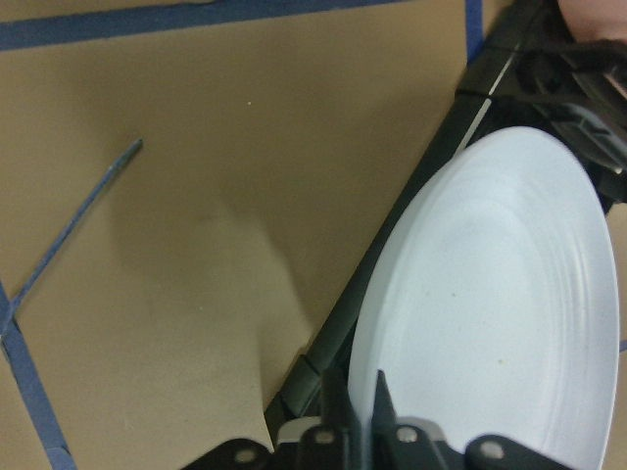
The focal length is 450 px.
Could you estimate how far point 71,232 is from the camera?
0.626ft

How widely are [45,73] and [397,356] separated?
17.3 centimetres

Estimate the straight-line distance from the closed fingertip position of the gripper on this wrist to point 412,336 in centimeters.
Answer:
3.6

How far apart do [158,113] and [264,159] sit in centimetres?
4.8

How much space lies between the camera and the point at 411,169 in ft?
0.756

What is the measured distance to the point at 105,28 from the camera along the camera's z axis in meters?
0.176

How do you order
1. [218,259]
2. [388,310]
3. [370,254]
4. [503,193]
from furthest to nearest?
[370,254] > [218,259] > [503,193] > [388,310]

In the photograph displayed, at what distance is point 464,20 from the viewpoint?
218 mm

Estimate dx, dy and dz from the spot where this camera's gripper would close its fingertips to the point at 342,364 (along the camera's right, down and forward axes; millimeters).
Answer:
(0, 5, 63)

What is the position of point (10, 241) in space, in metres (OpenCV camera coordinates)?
(-0.125, 0.002, 0.185)

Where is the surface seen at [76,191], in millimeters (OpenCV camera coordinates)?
(-99, -19, 187)

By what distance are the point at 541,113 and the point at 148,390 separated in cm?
22.4

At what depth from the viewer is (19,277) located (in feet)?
0.622

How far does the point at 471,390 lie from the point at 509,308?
43mm

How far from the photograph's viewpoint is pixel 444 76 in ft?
0.728

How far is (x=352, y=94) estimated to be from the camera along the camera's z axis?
8.30 inches

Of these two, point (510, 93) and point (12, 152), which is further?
point (510, 93)

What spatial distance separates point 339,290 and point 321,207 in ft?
0.150

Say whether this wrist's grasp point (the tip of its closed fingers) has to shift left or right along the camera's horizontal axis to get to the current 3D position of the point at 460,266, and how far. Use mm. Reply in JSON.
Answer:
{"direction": "right", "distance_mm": 48}

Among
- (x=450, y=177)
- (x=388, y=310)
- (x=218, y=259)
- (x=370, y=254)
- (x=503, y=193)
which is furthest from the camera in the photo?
(x=370, y=254)

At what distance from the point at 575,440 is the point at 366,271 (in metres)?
0.139

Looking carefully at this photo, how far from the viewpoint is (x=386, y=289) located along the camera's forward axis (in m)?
0.138

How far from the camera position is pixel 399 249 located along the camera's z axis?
0.469 feet

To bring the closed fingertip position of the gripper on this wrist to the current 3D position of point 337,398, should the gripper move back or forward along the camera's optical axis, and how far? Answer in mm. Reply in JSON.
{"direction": "back", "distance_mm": 24}

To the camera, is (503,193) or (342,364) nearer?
(503,193)

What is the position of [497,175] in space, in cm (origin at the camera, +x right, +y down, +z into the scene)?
(7.4, -2.5, 18.6)
